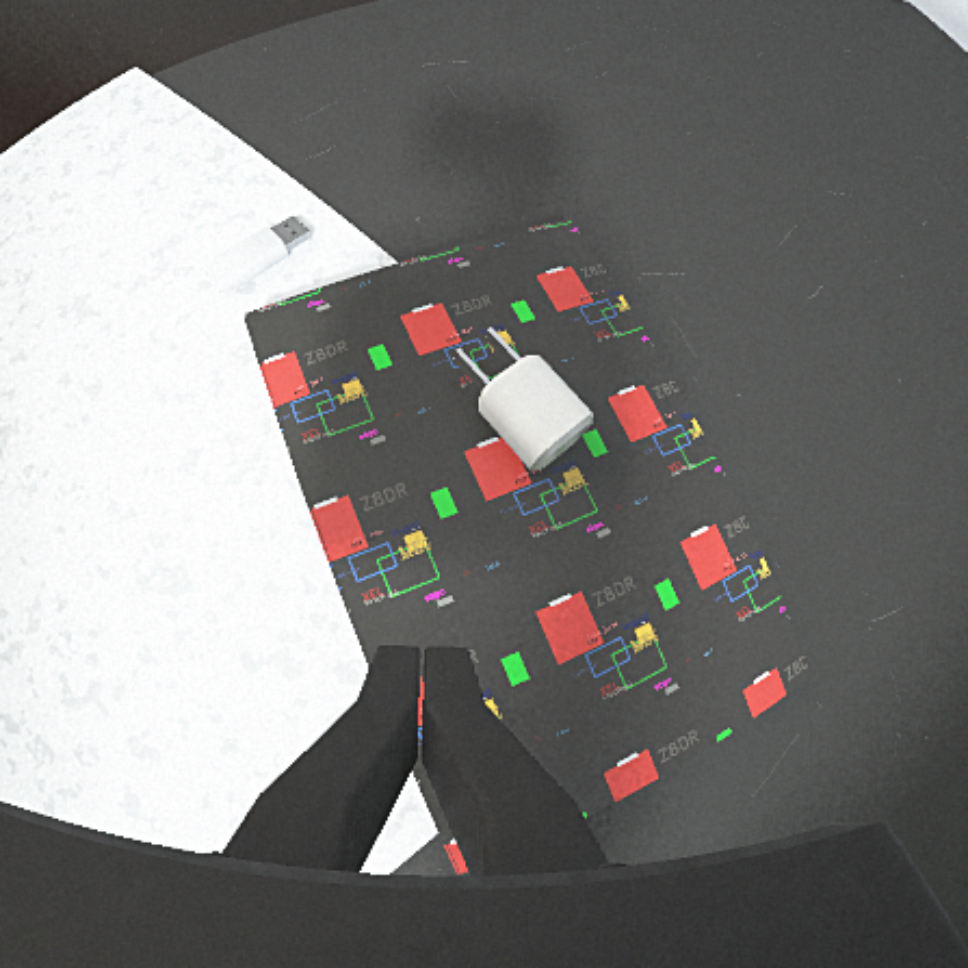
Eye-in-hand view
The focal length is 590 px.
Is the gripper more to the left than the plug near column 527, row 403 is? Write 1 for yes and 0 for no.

1

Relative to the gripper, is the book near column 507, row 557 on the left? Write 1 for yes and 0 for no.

0

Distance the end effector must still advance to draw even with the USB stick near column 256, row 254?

13.0 centimetres.

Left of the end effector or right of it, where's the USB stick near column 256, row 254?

Left.

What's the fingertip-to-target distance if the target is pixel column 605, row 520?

8.8 centimetres.

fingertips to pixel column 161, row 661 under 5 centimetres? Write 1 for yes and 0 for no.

0

